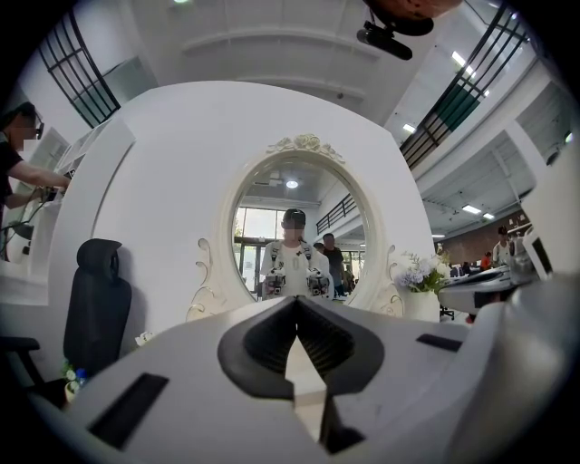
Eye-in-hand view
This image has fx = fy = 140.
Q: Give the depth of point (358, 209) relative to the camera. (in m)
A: 0.480 meters
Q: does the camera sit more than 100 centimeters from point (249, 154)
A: no
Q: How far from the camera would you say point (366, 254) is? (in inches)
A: 16.9 inches
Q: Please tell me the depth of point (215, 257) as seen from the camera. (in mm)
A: 320 millimeters
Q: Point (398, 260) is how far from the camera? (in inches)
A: 16.2 inches
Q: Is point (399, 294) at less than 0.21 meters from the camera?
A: no
